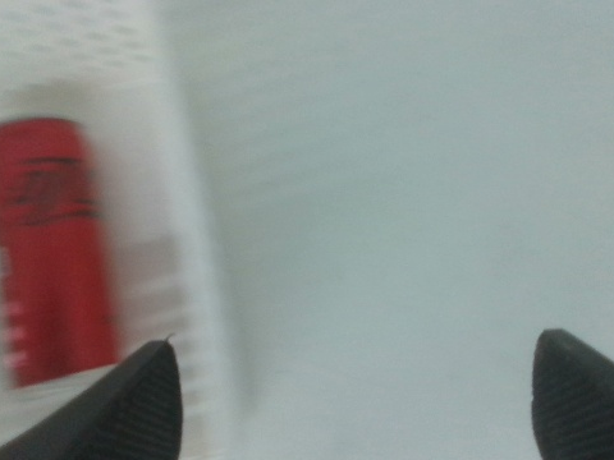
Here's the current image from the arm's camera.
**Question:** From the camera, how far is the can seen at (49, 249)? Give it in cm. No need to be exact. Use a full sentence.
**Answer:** Measured from the camera, the can seen at (49, 249) is 31cm away.

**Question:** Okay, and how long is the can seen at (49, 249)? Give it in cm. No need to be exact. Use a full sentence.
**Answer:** Judging from the image, the can seen at (49, 249) is about 14cm long.

